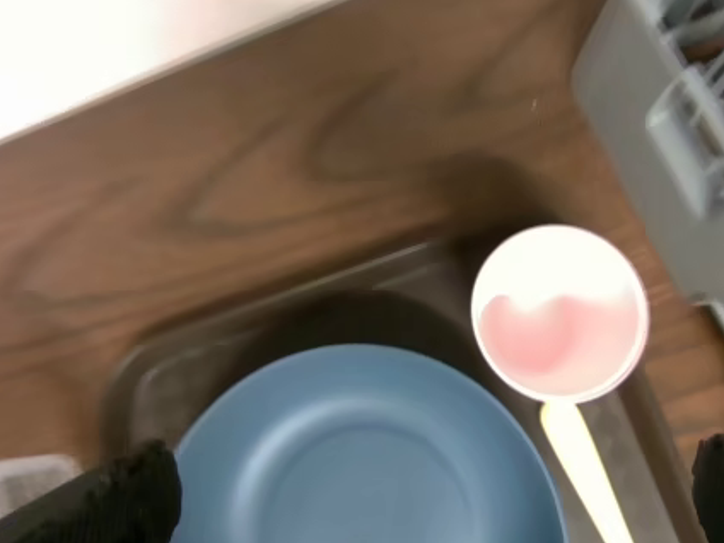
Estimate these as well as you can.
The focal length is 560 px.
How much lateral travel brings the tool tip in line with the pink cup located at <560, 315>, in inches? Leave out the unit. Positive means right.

+2.6

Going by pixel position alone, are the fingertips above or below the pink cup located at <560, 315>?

below

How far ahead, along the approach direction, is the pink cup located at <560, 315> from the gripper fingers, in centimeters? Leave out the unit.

17.4

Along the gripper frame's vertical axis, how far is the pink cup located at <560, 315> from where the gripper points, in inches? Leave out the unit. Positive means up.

-2.9

